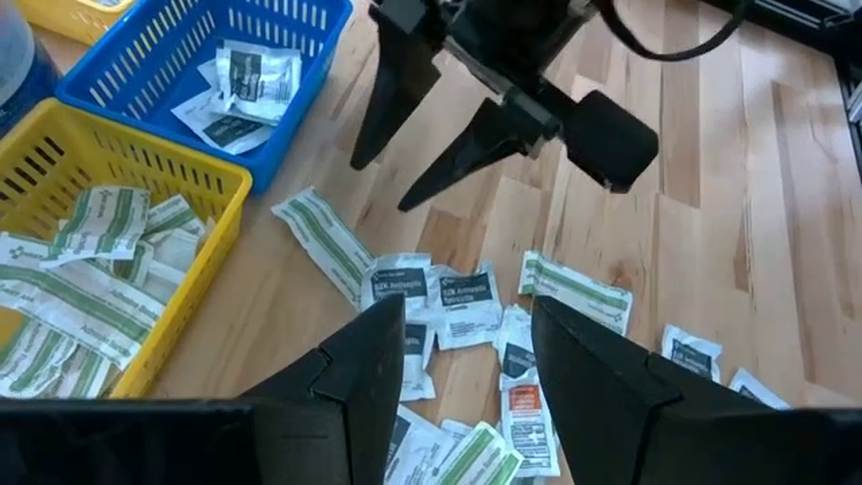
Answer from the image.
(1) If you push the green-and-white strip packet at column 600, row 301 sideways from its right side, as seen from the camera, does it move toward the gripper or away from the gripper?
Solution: toward the gripper
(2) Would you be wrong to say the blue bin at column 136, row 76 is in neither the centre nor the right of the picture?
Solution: no
